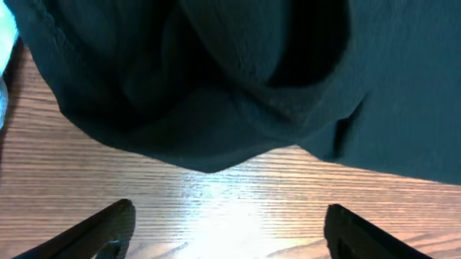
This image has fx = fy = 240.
Prompt: Tell me the horizontal and vertical moves to align the end effector with the dark cloth seen at 141,60. In cm, please. Digits only. Use signs: + is right and up.
Response: -4.9, 5.0

Prompt: how far ahead of the gripper tips is the dark cloth seen at 141,60 along its axis
In cm, please. Digits only.
Response: 6.2

